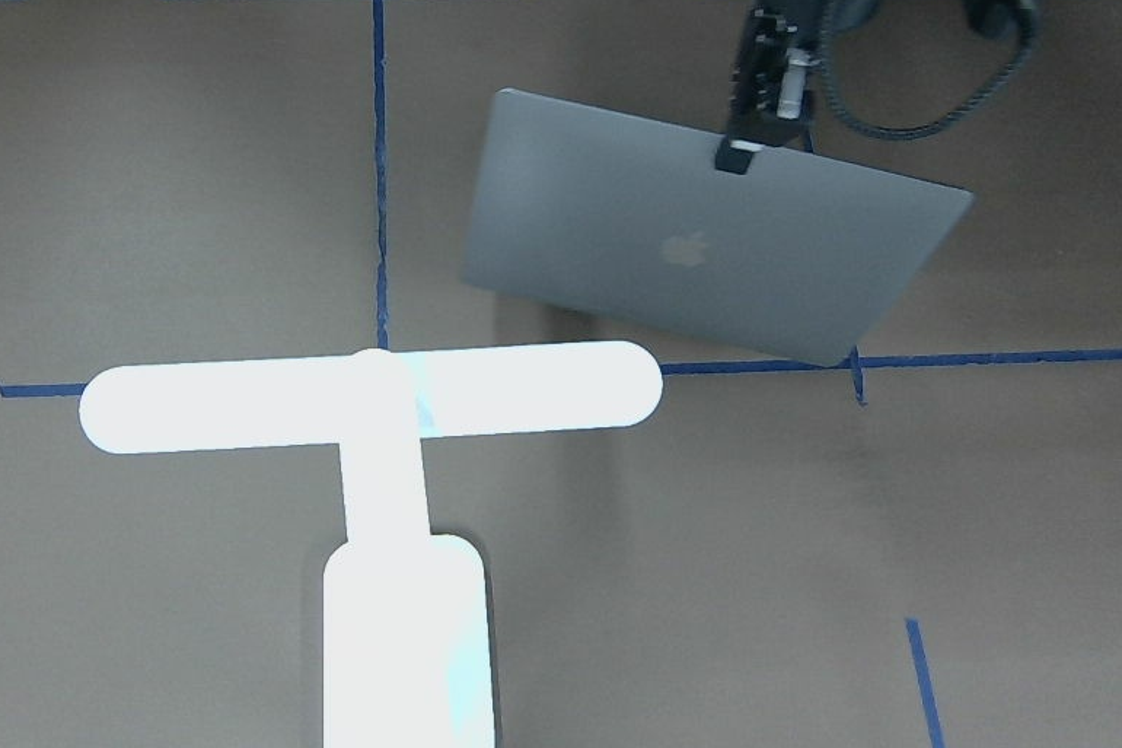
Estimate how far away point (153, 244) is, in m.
0.877
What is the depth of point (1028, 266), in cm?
90.6
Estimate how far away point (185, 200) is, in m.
0.891
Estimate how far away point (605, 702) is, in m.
0.743
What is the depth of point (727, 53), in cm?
98.5
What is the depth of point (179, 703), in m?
0.728
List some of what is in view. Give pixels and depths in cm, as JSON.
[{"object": "white desk lamp", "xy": [407, 677], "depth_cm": 42.5}]
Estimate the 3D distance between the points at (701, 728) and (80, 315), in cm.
58.8
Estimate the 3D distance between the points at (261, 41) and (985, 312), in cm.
70.7
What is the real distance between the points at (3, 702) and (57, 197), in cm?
40.8
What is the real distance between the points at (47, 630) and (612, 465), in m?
0.449
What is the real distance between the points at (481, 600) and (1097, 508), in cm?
50.8
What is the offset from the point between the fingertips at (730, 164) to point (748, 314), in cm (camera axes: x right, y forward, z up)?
4.2, 10.4, -10.1
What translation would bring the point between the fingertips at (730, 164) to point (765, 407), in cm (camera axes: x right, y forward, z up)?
8.5, 20.2, -18.5
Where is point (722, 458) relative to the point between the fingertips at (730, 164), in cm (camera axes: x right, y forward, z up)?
4.2, 17.7, -22.3
